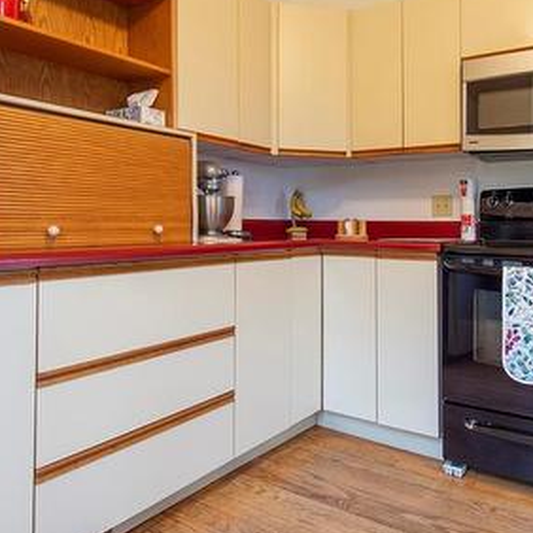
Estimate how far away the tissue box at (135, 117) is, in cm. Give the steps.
Endpoints: (105, 112), (165, 122)
Real size ≈ 22.3 cm
Size in pixels = √((165 − 105)² + (122 − 112)²) = 61 px
Focal length ≈ 540 px
Distance from the camera = focal length × real size ÷ size in pixels = 540 × 22.3 ÷ 61 = 197.4 cm
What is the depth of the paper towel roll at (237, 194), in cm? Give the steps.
Endpoints: (233, 173), (233, 232)
Real size ≈ 26.1 cm
Size in pixels = 232 − 173 = 59 px
Distance from the camera = focal length × real size ÷ size in pixels = 540 × 26.1 ÷ 59 = 238.9 cm
